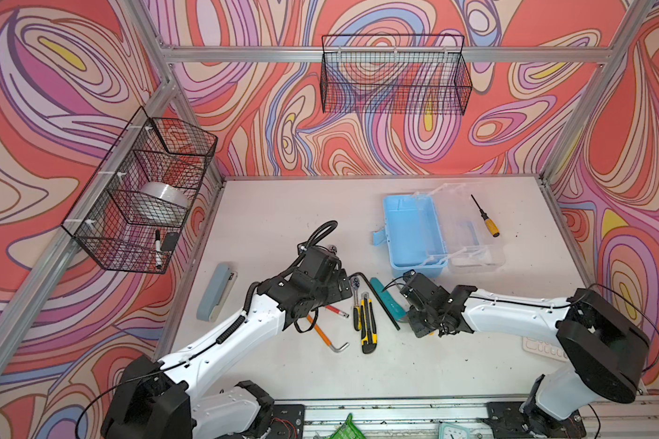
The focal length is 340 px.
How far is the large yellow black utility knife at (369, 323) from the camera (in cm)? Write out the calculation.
Endpoints: (369, 293), (369, 353)
Physical size ≈ 15.3 cm
Apparent size = 353 - 293 = 60 px
Distance from the camera = focal length · physical size / apparent size = 340 · 15.3 / 60 = 86.7 cm
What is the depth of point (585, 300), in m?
0.482
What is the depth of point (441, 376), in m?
0.818
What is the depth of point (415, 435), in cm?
73.9
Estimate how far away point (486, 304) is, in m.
0.591
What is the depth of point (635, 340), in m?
0.471
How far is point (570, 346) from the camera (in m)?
0.454
